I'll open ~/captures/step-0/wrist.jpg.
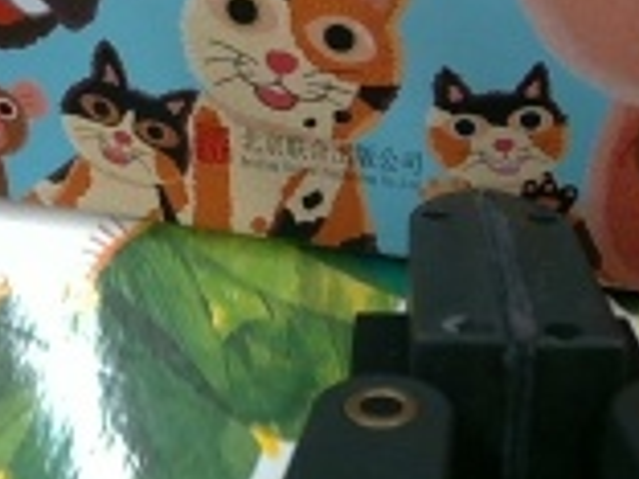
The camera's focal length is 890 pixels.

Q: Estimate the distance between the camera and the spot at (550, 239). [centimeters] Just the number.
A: 8.4
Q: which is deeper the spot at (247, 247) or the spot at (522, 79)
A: spot at (247, 247)
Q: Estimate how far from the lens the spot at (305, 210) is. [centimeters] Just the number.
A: 11.6
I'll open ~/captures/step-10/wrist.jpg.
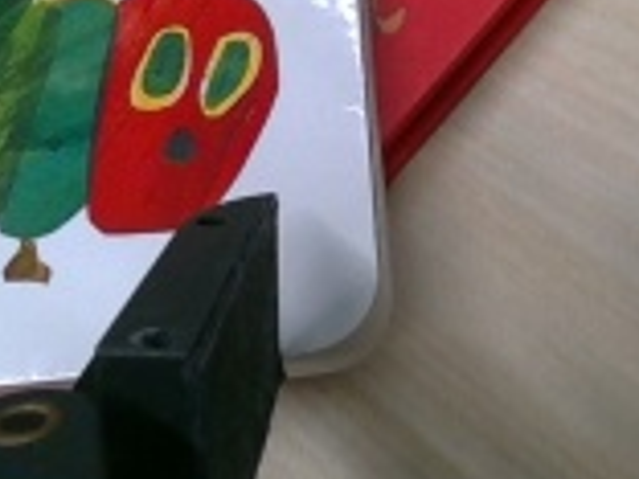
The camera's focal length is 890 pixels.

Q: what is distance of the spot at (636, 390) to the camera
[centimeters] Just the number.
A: 11.8
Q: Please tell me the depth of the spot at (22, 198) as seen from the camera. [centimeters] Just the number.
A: 12.4
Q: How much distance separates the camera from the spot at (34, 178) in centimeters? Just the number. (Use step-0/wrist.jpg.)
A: 12.7
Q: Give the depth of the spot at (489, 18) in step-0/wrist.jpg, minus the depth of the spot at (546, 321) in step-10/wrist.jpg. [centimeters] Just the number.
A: -3.0
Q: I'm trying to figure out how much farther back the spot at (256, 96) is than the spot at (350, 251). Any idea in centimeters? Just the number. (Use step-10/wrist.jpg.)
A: 2.6
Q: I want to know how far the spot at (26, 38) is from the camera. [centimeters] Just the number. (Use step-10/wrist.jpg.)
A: 13.5
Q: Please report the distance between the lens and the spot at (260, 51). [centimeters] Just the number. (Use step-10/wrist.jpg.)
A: 12.7
